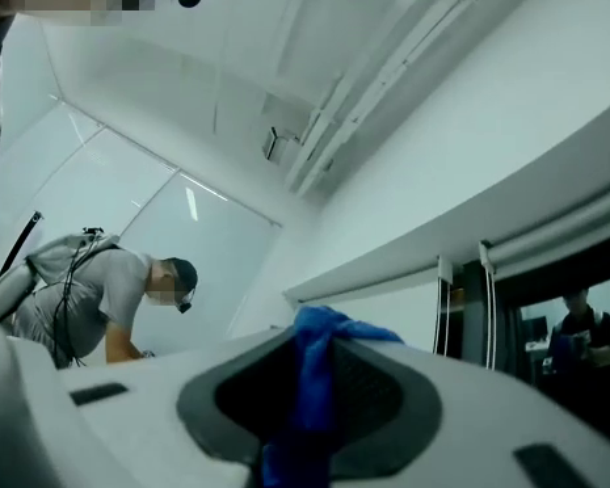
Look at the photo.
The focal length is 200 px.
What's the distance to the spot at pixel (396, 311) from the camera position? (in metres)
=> 0.617m
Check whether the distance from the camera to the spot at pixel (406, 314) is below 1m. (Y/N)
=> Y
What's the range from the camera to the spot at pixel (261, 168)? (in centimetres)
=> 200.5cm
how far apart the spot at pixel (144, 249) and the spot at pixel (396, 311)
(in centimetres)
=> 178.8cm
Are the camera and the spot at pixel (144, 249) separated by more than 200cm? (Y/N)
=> N
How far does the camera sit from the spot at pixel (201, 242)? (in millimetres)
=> 1570mm
